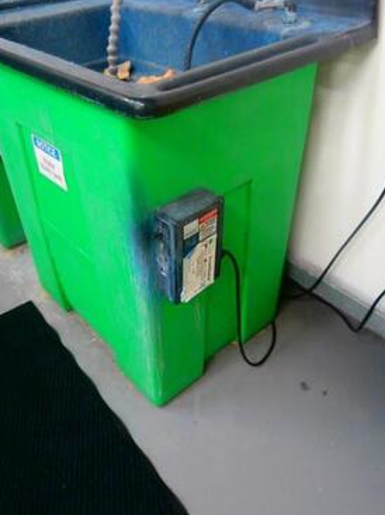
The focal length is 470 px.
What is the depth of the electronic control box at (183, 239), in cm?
108.3
